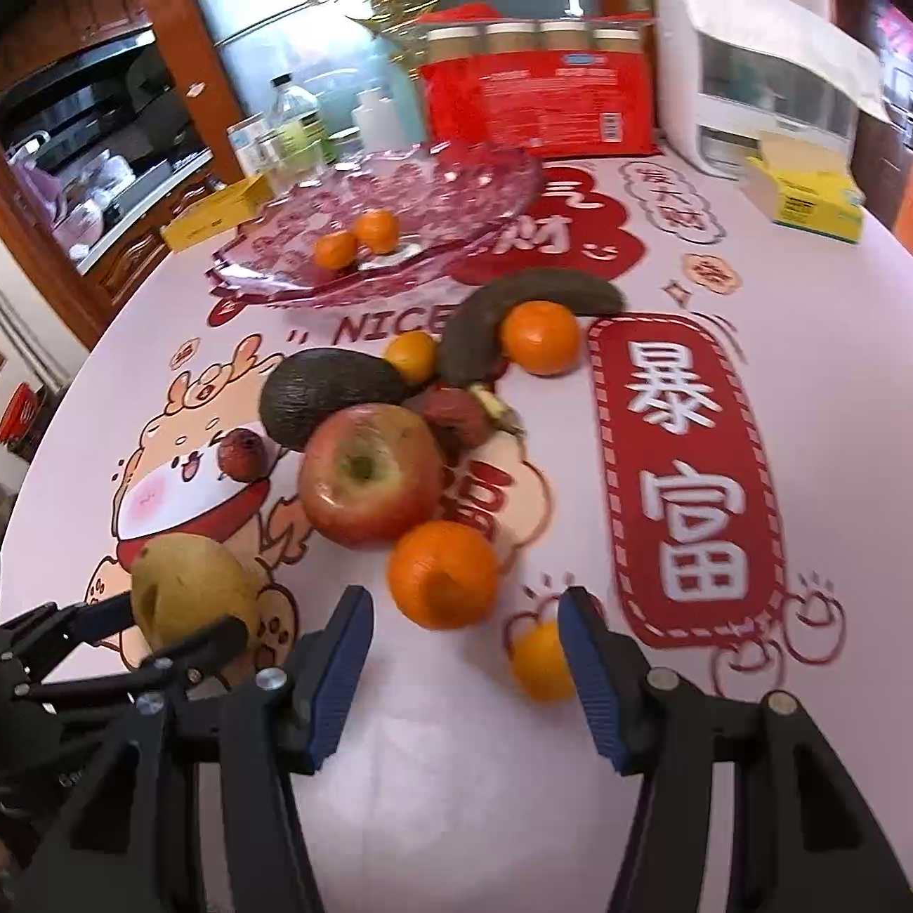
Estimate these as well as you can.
depth at the translucent pink plate at (454, 194): 336 mm.
estimated depth of the fruit at (442, 572): 156 mm.
the fruit at (442, 572) width across: 43 mm.
lens-to-avocado at (309, 385) distance: 202 mm.
